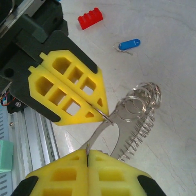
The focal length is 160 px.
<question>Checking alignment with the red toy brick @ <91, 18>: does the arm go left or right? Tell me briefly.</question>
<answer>From what I can see, right.</answer>
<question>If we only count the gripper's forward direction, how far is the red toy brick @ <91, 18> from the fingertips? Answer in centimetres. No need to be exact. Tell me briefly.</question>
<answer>41 centimetres forward.</answer>
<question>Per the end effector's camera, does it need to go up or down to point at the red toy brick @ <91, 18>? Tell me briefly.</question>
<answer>Needs to go up.</answer>
